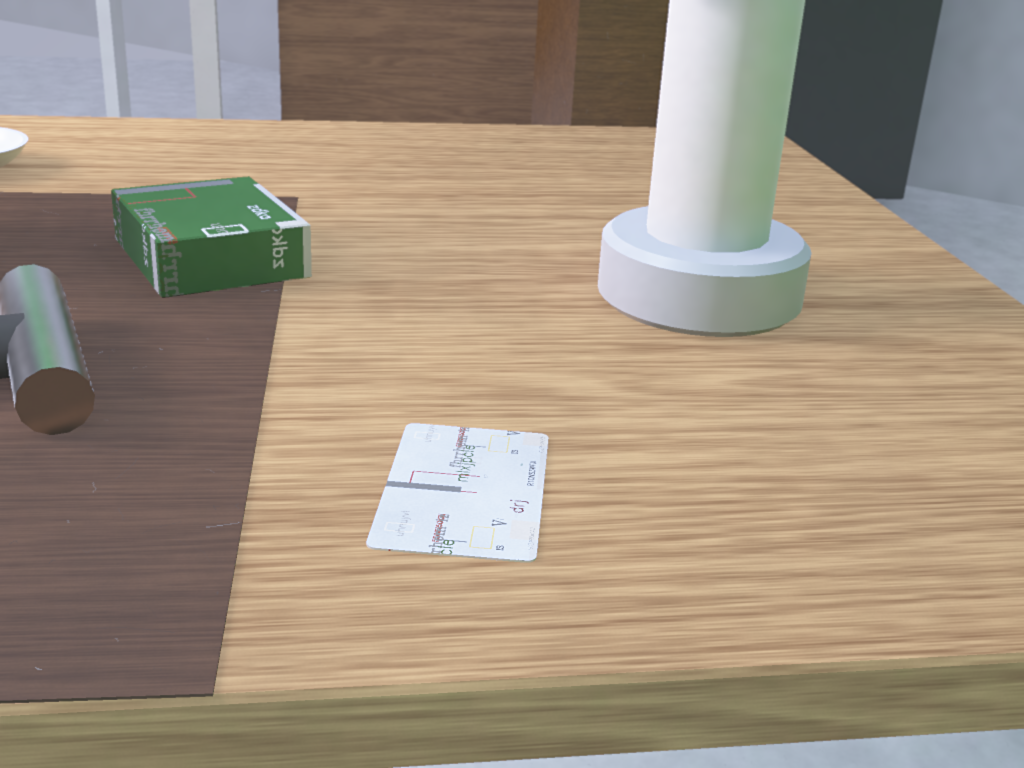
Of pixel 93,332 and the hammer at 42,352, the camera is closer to the hammer at 42,352.
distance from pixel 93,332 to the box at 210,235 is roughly 7.3 centimeters
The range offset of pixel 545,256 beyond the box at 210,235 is 8.5 centimeters.
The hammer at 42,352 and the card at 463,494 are 16.2 centimeters apart.
